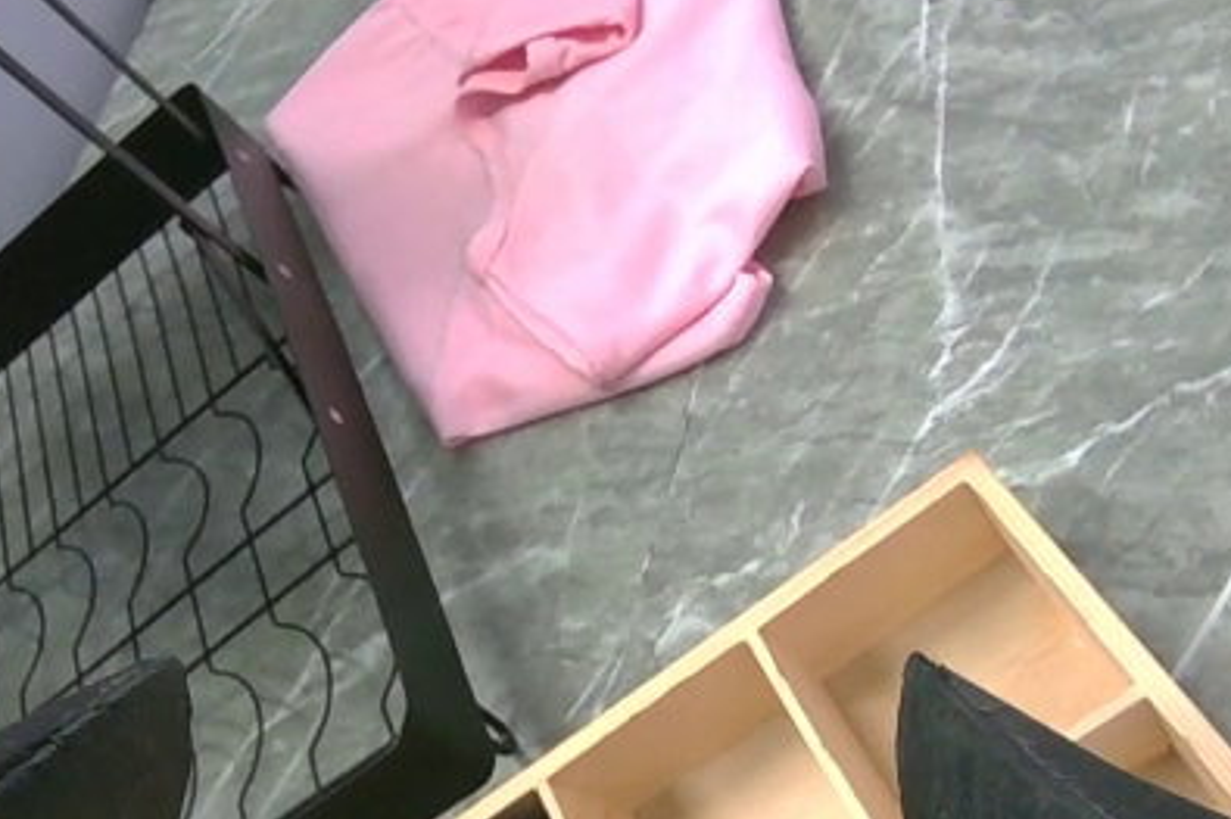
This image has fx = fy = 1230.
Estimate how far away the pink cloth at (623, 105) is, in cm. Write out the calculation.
Actual size ≈ 22.7 cm
Edge pixels: (344, 269), (785, 11)
Apparent size = √((785 - 344)² + (269 - 11)²) = 511 px
Distance = focal length × actual size / apparent size = 1230 × 22.7 / 511 = 54.6 cm
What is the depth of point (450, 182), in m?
0.57
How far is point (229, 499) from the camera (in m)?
0.54
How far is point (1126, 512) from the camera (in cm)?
35.8
